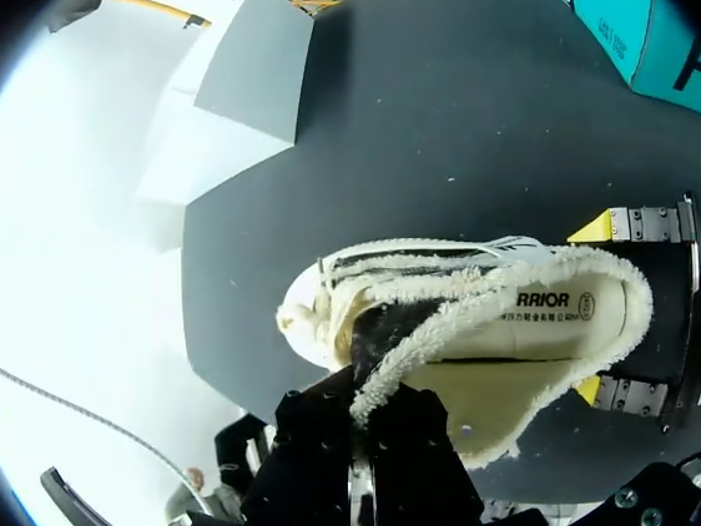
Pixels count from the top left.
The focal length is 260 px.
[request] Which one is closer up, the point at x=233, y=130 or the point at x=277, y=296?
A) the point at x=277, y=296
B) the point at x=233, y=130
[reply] B) the point at x=233, y=130
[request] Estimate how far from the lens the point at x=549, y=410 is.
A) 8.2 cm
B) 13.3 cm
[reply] B) 13.3 cm
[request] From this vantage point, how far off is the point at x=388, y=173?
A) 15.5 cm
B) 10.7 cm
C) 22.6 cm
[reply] C) 22.6 cm
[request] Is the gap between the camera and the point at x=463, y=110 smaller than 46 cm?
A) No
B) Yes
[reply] B) Yes
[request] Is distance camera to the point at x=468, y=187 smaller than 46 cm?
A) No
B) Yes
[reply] B) Yes
